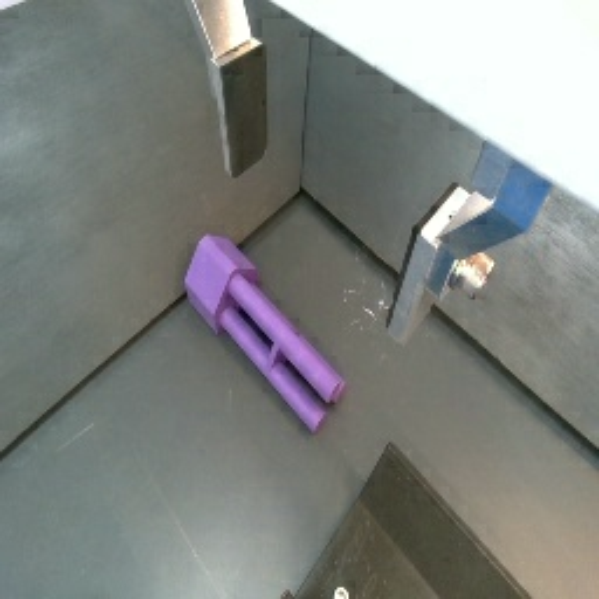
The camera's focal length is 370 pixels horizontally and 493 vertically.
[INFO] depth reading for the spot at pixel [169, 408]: 11.9 in.
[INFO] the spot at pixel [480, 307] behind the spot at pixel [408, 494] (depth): 2.8 in.
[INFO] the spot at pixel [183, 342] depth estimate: 13.0 in.
